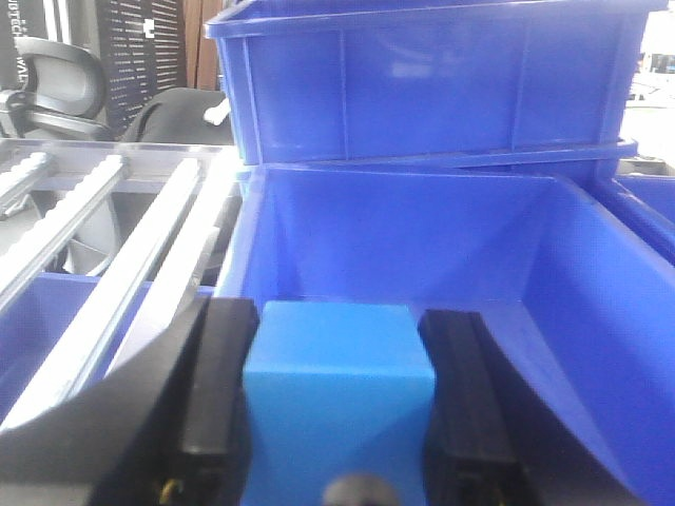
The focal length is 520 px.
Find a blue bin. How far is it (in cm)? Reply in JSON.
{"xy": [348, 79], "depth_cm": 54.9}
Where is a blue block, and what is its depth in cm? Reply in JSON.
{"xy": [339, 374], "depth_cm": 9.2}
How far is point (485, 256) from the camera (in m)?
0.61
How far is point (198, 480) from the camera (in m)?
0.08
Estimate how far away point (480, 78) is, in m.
0.55
